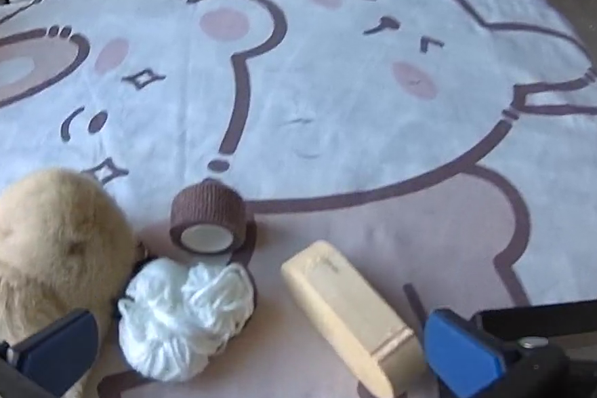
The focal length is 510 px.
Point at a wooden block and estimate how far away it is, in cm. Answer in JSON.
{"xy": [351, 323], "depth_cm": 23.2}
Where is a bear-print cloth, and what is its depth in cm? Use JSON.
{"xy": [324, 99], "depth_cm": 38.3}
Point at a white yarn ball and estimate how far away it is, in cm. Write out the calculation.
Position in the image: (181, 316)
Edge pixels: (119, 317), (245, 324)
Size in pixels = √((245 - 119)² + (324 - 317)²) = 126 px
True size ≈ 6.5 cm
Distance = focal length × true size / size in pixels = 510 × 6.5 / 126 = 26.3 cm
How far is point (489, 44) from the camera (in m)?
0.423
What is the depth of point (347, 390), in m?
0.253
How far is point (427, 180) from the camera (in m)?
0.333
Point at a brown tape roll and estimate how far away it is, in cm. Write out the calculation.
Position in the image: (209, 221)
Edge pixels: (169, 217), (248, 217)
Size in pixels = 248 - 169 = 79 px
True size ≈ 4.5 cm
Distance = focal length × true size / size in pixels = 510 × 4.5 / 79 = 29.1 cm
